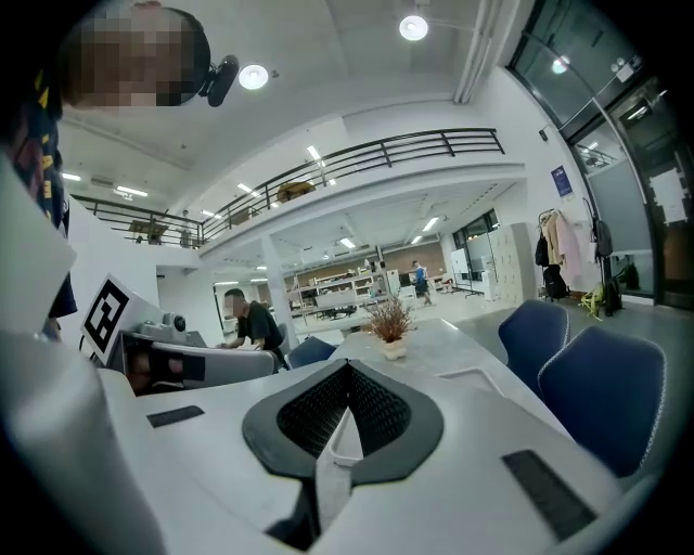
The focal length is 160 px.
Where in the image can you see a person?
(251, 322)

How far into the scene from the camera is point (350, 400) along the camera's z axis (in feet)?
0.311
